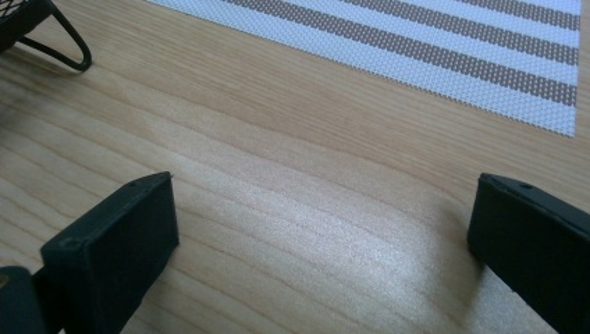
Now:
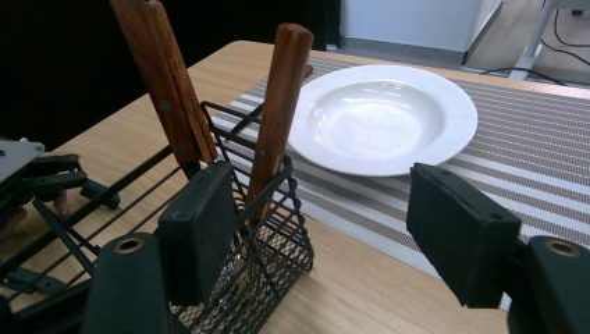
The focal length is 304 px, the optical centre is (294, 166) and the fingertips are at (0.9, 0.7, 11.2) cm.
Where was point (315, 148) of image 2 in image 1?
out of view
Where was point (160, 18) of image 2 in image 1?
out of view
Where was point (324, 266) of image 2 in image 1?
[117, 59]
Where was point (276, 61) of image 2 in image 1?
out of view
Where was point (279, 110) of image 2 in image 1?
out of view
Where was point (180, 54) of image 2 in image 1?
out of view
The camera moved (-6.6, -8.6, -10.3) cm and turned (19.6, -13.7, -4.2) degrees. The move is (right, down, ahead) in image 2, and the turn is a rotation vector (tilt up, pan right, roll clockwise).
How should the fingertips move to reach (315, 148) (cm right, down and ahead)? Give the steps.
Same point in image 1: out of view, so can't triangulate
Depth ≈ 32.0 cm
Right of the camera = (x - centre x) · depth / focal length = (315 - 294) · 32.0 / 304 = 2.2 cm
Down from the camera = (y - centre y) · depth / focal length = (148 - 166) · 32.0 / 304 = -1.9 cm
Offset = (right, down, depth) - fingertips = (2.2, -1.9, 32.0) - (0.9, 0.7, 11.2) = (1.3, -2.6, 20.8) cm
Is that point where the fingertips would close? no
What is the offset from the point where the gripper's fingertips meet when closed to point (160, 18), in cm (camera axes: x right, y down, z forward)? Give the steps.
Same point in image 1: out of view, so can't triangulate
Depth ≈ 17.2 cm
Right of the camera ≈ -7.7 cm
Down from the camera ≈ -8.5 cm
Offset = (right, down, depth) - fingertips = (-7.7, -8.5, 17.2) - (0.9, 0.7, 11.2) = (-8.6, -9.2, 6.0) cm
Is that point where the fingertips would close? no
